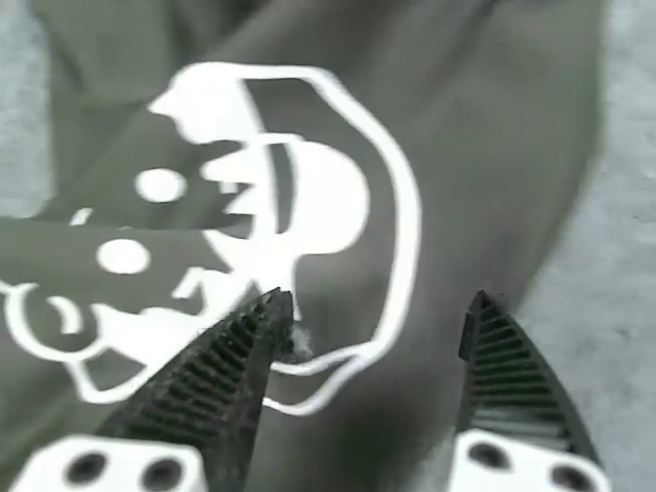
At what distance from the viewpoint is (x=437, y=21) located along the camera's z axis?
0.496 feet

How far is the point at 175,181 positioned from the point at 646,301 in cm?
16.9

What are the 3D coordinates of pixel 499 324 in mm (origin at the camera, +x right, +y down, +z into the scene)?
(43, 20, 113)

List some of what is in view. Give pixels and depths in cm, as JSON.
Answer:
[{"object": "printed black shirt", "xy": [461, 154], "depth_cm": 15.5}]

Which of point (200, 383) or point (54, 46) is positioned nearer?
point (200, 383)

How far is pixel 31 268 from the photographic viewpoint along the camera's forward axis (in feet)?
0.484

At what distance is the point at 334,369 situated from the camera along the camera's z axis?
151 mm

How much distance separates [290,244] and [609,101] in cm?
11.9

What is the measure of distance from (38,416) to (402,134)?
0.147 m

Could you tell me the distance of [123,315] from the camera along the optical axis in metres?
0.150

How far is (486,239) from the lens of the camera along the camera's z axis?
6.14 inches

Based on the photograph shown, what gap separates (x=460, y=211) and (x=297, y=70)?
71mm

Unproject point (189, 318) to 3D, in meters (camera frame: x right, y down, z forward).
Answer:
(-0.042, 0.025, 0.147)

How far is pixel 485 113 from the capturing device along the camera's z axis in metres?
0.156

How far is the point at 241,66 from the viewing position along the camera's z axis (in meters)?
0.152

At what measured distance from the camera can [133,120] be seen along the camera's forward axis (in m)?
0.153
